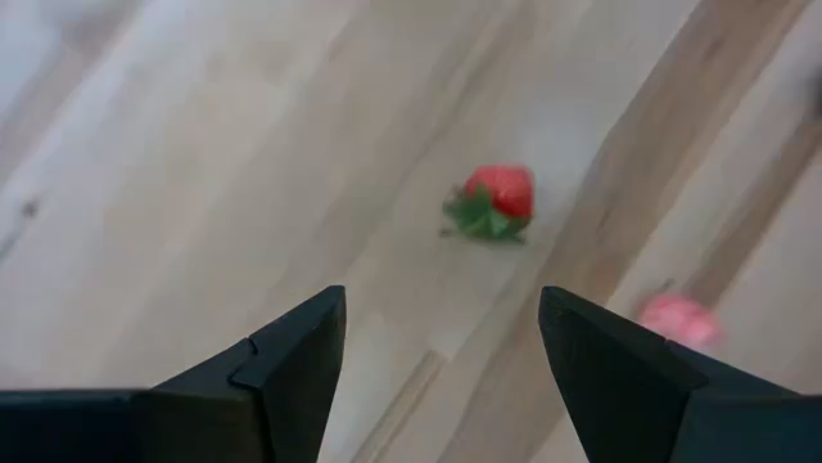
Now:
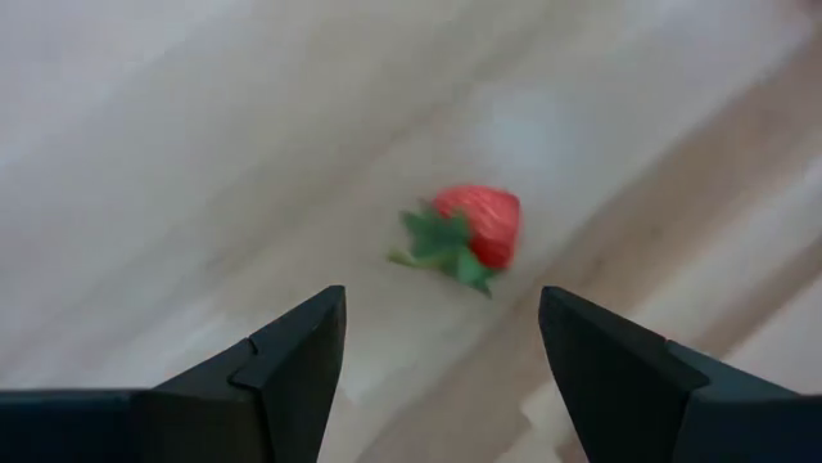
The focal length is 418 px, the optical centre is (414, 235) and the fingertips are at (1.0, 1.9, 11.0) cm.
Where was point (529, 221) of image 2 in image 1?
[543, 179]
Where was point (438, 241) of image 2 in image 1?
[473, 214]
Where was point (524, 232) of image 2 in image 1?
[542, 188]
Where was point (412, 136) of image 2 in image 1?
[434, 143]
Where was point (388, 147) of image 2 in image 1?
[418, 156]
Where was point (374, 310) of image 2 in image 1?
[442, 278]
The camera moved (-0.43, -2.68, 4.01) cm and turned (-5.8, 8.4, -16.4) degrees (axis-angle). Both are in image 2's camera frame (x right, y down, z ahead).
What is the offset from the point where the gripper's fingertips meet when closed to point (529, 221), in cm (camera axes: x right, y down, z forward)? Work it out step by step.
Match in image 1: (543, 179)
Lens distortion: small
Without the rotation = (543, 179) rotated by (5.8, -8.4, 16.4) degrees = (497, 168)
Shift in y = 168 - 221 = -53 px
Pixels from centre = 168 - 235 = -67 px
Depth = (focal length · move down - pixels from centre · move ahead) / shift = (418 · (-2.68) - (-67) · 4.01) / (-53) = (-1120.24 - (-268.67)) / (-53) = -851.57 / (-53) = 16.1 cm
Right of the camera = (x - centre x) · depth / focal length = (529 - 414) · 16.1 / 418 = 4.4 cm
Down from the camera = (y - centre y) · depth / focal length = (221 - 235) · 16.1 / 418 = -0.5 cm
From the fingertips = (right, down, depth) - fingertips = (4.4, -0.5, 16.1) - (1.0, 1.9, 11.0) = (3.4, -2.4, 5.1) cm
Would closing now pinch that exact spot? no
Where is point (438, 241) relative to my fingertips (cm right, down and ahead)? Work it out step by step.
Match in image 1: (473, 214)
Lens distortion: small
Without the rotation = (473, 214) rotated by (5.8, -8.4, 16.4) degrees = (422, 181)
Shift in y = 181 - 241 = -60 px
Pixels from centre = 181 - 235 = -54 px
Depth = (focal length · move down - pixels from centre · move ahead) / shift = (418 · (-2.68) - (-54) · 4.01) / (-60) = (-1120.24 - (-216.54)) / (-60) = -903.7 / (-60) = 15.1 cm
Right of the camera = (x - centre x) · depth / focal length = (438 - 414) · 15.1 / 418 = 0.9 cm
Down from the camera = (y - centre y) · depth / focal length = (241 - 235) · 15.1 / 418 = 0.2 cm
From the fingertips = (right, down, depth) - fingertips = (0.9, 0.2, 15.1) - (1.0, 1.9, 11.0) = (-0.1, -1.7, 4.1) cm
Would closing now pinch that exact spot? no
